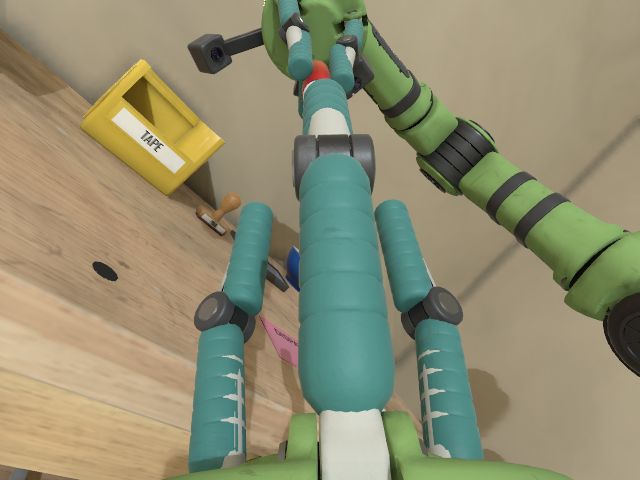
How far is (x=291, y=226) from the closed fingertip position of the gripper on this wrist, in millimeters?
829

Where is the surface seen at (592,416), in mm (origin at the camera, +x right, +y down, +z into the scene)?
(760, 492, 980)

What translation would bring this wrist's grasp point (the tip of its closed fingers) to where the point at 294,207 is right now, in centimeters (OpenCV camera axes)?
(-7.0, -7.1, 80.5)

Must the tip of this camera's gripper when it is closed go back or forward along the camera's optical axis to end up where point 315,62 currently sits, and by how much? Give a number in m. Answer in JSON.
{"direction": "forward", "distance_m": 0.079}

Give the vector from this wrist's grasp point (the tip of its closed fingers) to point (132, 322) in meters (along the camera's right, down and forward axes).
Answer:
(-0.118, 0.067, 0.088)

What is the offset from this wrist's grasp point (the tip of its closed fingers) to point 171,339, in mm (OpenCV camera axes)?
(-102, 83, 108)

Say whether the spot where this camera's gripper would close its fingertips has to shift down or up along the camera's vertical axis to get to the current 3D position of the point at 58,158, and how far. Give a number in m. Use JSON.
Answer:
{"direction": "up", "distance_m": 0.061}

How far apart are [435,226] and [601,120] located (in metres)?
0.804

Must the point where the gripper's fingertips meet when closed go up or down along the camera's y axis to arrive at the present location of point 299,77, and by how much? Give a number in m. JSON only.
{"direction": "up", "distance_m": 0.075}

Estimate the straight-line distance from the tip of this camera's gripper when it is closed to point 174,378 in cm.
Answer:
17.8

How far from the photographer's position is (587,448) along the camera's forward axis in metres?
0.947

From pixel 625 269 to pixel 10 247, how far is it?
0.461 metres

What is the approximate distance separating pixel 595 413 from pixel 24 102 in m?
1.393

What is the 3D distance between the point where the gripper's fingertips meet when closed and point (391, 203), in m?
0.030

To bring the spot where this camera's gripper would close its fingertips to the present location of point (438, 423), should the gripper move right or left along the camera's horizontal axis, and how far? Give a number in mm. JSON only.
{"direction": "right", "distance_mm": 28}

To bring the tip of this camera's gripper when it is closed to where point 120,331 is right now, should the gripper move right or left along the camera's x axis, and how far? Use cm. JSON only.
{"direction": "left", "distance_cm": 11.8}

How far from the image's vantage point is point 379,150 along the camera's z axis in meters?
0.974

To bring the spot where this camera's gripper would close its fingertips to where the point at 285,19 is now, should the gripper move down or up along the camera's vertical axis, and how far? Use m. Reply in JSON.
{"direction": "up", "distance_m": 0.123}

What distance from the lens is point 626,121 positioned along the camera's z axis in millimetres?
1404

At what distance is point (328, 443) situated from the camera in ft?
0.137
